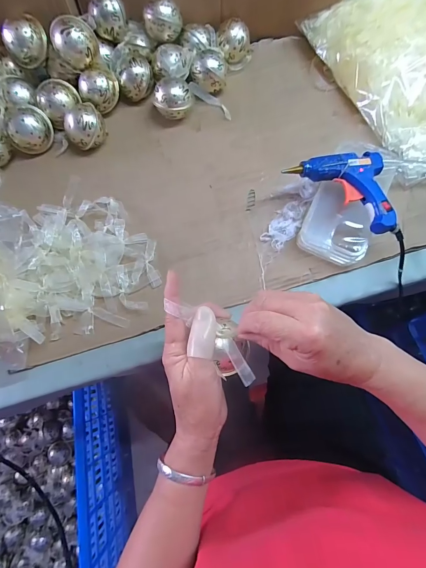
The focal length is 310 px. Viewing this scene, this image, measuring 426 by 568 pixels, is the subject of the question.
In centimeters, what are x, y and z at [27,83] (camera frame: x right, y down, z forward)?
(-26.8, -28.9, 44.8)

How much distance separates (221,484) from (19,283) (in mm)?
357

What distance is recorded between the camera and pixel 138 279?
40.2 centimetres

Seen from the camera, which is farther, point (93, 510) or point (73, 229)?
point (93, 510)

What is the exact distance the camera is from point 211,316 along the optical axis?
0.934 ft

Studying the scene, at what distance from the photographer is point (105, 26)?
0.438 metres

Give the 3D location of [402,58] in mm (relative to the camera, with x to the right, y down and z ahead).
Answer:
(260, -310, 426)

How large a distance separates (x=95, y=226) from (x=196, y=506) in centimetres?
34.8

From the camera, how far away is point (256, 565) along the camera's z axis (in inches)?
9.26

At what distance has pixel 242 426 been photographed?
0.525 meters

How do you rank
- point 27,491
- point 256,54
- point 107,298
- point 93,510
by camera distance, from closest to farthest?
point 107,298 < point 256,54 < point 93,510 < point 27,491

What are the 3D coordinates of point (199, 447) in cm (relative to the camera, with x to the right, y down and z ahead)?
(-1.2, 14.7, 27.8)

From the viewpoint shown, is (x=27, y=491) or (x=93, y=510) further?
(x=27, y=491)

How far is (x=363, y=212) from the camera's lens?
39.3 cm

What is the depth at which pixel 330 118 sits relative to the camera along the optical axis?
1.557ft

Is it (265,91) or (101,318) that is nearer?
(101,318)

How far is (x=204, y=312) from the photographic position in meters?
0.287

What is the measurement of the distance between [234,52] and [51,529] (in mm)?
1241

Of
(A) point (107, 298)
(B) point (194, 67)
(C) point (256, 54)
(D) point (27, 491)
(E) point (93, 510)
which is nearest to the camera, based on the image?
(A) point (107, 298)

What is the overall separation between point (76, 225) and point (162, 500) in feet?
1.097

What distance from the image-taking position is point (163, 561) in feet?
0.877

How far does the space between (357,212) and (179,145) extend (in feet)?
0.882

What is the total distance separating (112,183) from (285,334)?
337 mm
